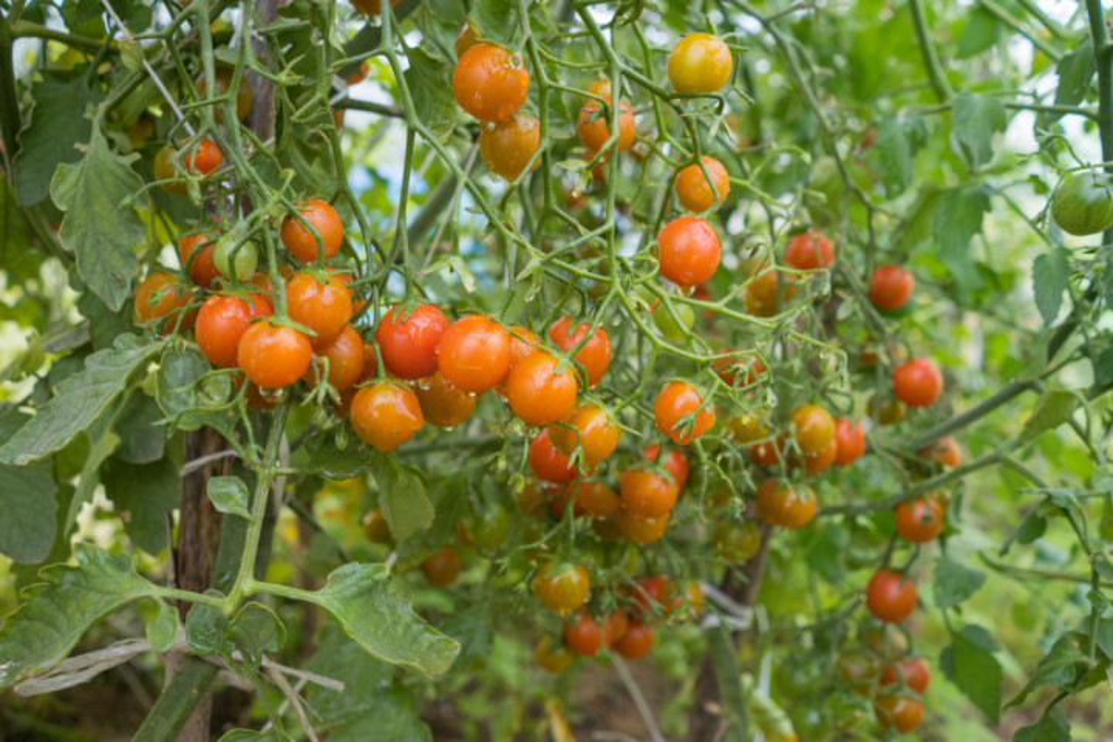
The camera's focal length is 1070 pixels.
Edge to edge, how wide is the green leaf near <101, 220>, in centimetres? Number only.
2.8
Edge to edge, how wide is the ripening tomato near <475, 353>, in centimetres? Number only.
2.4
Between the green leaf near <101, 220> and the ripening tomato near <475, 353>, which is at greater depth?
green leaf
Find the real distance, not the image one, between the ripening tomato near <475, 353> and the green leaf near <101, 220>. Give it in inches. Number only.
6.2
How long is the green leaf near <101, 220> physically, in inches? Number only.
2.6
